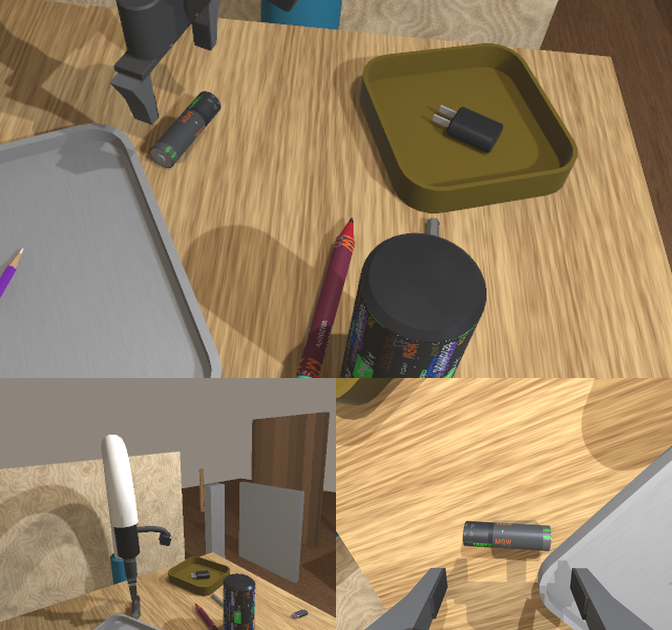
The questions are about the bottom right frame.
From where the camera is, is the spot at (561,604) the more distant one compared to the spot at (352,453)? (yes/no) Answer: yes
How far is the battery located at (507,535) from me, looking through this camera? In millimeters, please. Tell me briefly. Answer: Approximately 170 mm.
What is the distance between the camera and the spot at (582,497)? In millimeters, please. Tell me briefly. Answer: The spot at (582,497) sits about 177 mm away.
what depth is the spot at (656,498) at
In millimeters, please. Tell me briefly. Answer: 171 mm, roughly.
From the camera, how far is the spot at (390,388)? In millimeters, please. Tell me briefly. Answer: About 162 mm from the camera.
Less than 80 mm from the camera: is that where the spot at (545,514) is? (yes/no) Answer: no
